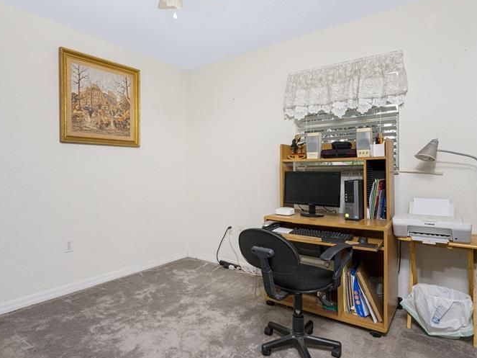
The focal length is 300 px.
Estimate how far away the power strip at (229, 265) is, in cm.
362.3
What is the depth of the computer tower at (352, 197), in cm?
243.8
